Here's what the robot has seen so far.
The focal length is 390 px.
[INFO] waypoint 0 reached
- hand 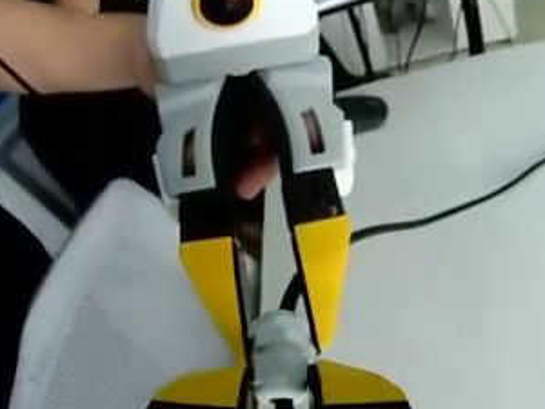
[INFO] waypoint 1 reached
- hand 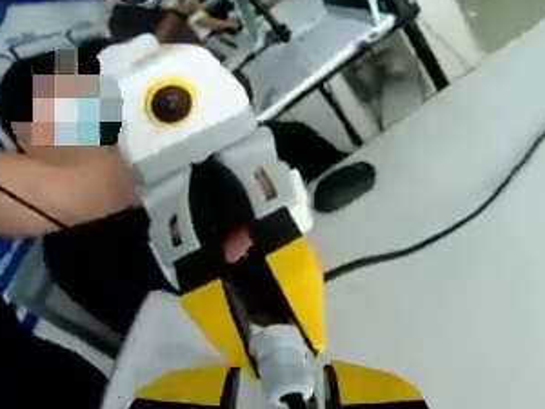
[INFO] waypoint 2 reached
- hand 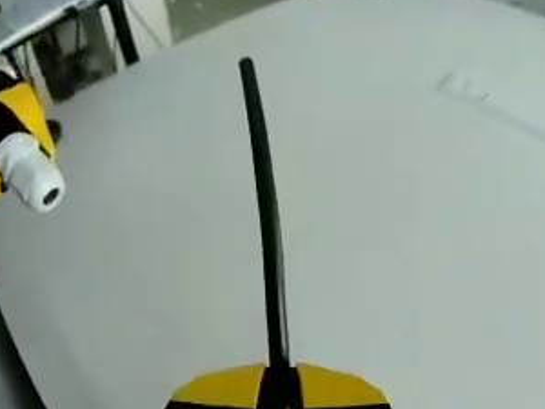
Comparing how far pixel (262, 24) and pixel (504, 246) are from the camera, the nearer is pixel (504, 246).
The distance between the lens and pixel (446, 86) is 48cm.
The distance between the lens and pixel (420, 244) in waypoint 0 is 34cm.
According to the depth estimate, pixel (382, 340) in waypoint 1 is 34cm from the camera.
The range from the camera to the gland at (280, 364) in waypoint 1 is 13cm.
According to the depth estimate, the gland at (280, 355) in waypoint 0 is 11cm from the camera.
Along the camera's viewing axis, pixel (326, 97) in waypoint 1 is 148cm out.
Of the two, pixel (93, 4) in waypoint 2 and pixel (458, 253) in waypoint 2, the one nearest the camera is pixel (458, 253) in waypoint 2.
